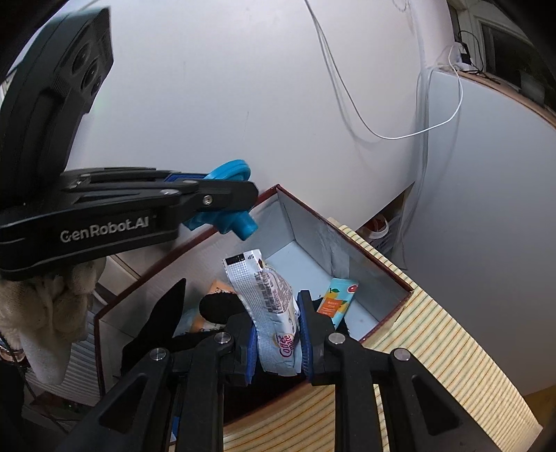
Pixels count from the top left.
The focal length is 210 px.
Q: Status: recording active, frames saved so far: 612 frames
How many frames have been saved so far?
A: So far, 612 frames have been saved.
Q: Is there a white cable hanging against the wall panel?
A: Yes, a white cable hangs against the panel.
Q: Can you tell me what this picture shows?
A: A black gripper holds a white packet over an open box on a striped surface, with another black gripper device reaching in from the left.
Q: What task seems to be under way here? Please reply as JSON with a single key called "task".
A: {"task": "moving a small packet into or out of an open box"}
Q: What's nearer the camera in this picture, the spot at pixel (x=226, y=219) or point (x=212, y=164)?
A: spot at pixel (x=226, y=219)
